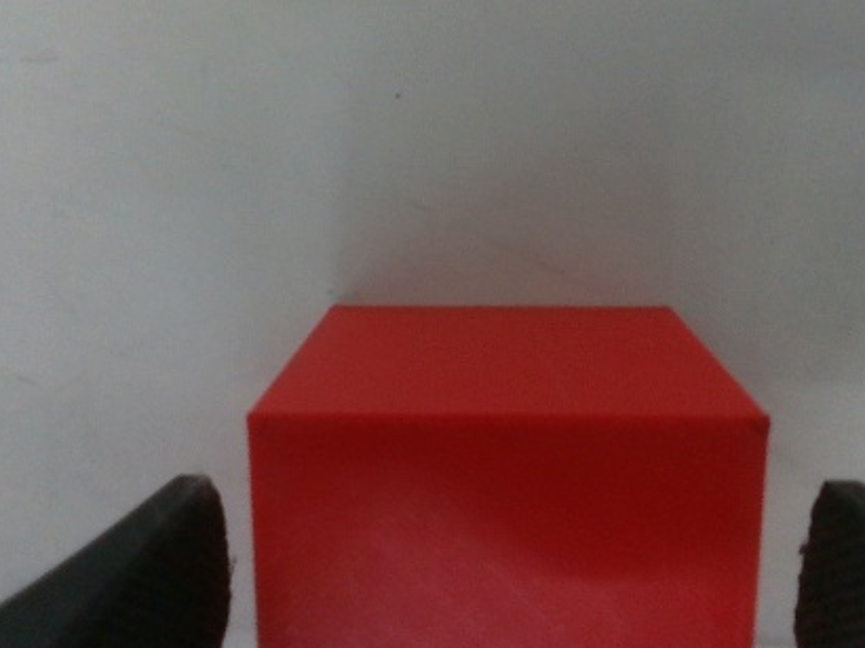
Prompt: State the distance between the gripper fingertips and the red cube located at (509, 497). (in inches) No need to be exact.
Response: Around 1in

